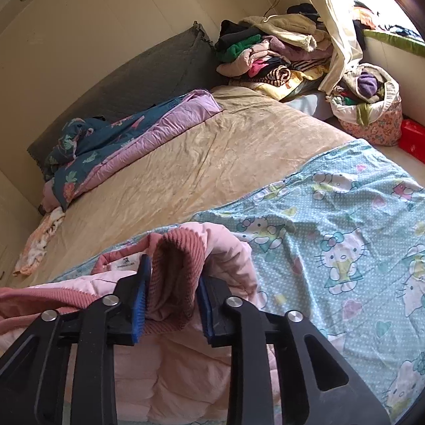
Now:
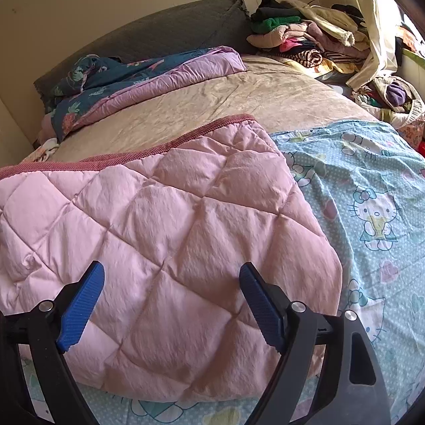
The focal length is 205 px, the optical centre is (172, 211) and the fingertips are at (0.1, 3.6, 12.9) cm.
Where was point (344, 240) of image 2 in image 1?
[308, 292]
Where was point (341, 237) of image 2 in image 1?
[306, 290]
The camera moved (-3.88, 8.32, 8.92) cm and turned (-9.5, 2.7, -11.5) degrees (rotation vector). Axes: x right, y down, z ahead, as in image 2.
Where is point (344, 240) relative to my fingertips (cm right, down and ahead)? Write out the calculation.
In image 1: (308, 292)
Lens distortion: too large to triangulate
Estimated depth ≈ 17.7 cm
Right of the camera ≈ 20.6 cm
Down from the camera ≈ 3.4 cm
Offset = (right, down, depth) − fingertips = (20.6, 3.4, 17.7) − (0.1, 3.6, 12.9) = (20.5, -0.2, 4.8) cm
Between the fingers? no
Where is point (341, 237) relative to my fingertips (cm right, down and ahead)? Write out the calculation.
In image 1: (306, 290)
Lens distortion: too large to triangulate
Estimated depth ≈ 18.4 cm
Right of the camera ≈ 20.8 cm
Down from the camera ≈ 3.2 cm
Offset = (right, down, depth) − fingertips = (20.8, 3.2, 18.4) − (0.1, 3.6, 12.9) = (20.7, -0.4, 5.5) cm
Between the fingers? no
